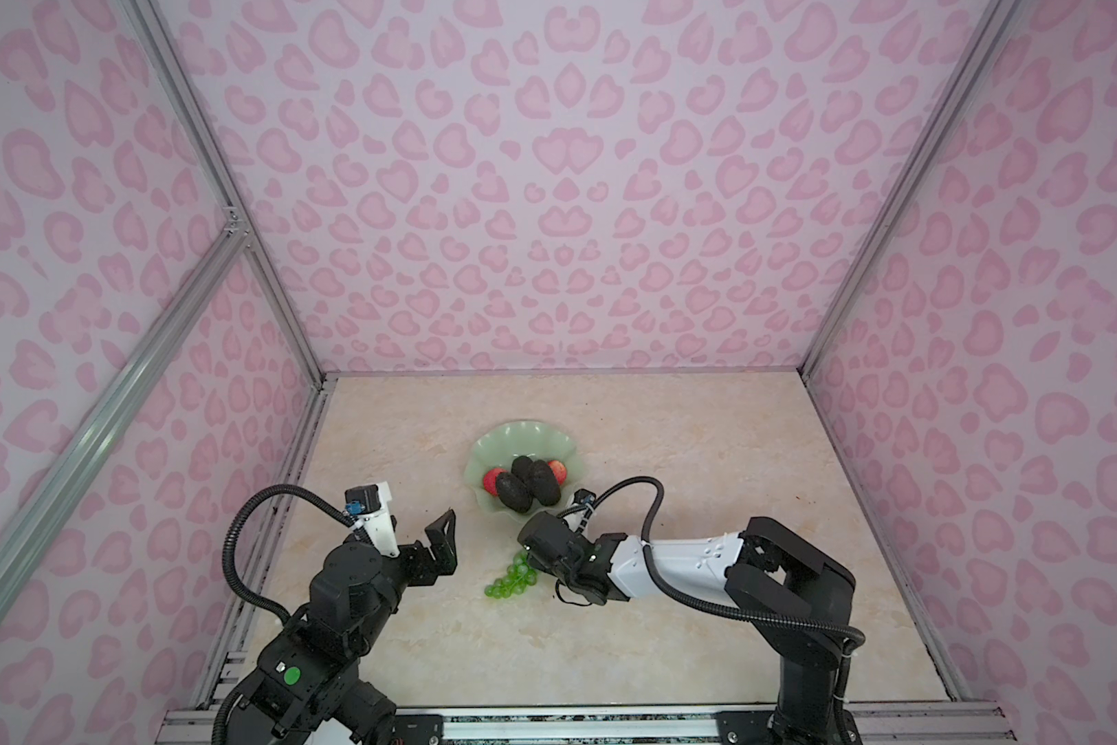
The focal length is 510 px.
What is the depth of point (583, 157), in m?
0.896
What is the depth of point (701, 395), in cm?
119.8
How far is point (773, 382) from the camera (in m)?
1.225
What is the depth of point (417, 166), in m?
0.908
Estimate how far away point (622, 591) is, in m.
0.649
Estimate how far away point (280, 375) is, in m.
1.134
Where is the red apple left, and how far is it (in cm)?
(490, 477), 98.9 cm
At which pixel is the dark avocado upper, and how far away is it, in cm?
(513, 494), 94.2 cm
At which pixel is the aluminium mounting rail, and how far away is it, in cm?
(654, 739), 75.9 cm
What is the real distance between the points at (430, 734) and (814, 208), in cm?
110.9
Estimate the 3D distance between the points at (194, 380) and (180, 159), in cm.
34.8
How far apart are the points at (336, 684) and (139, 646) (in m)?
0.443
